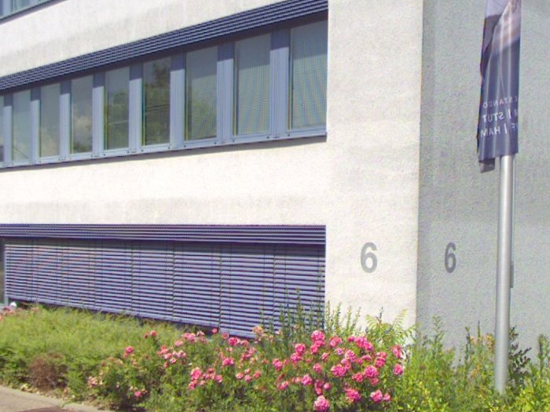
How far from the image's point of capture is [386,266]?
10.4m

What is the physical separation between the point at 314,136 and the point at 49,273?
26.4ft

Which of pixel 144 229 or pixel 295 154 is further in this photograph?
pixel 144 229

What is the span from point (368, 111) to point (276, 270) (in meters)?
2.84

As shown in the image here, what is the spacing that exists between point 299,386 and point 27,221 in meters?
12.3

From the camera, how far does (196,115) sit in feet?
45.4

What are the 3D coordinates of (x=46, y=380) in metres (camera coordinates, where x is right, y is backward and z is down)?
(-2.65, -9.04, 1.95)

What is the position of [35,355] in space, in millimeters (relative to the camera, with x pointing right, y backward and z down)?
(-2805, -9165, 1695)

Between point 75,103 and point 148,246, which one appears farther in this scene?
point 75,103

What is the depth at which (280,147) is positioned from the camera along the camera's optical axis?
11.8 m

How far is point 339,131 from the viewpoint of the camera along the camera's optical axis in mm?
10994

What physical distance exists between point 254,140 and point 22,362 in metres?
4.80

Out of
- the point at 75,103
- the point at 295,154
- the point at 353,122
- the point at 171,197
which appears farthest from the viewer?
the point at 75,103

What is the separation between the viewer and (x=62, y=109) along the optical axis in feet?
54.3

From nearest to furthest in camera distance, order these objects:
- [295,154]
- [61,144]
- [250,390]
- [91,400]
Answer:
[250,390]
[91,400]
[295,154]
[61,144]

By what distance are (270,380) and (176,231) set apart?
7066mm

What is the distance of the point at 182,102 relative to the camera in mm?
13757

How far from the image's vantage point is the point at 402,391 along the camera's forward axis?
6940 millimetres

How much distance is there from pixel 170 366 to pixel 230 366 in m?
0.98

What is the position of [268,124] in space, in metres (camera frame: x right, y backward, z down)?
(-0.10, -12.39, -1.23)

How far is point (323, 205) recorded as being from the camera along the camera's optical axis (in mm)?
11148

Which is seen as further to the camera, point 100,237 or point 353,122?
point 100,237

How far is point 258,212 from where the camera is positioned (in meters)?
12.1
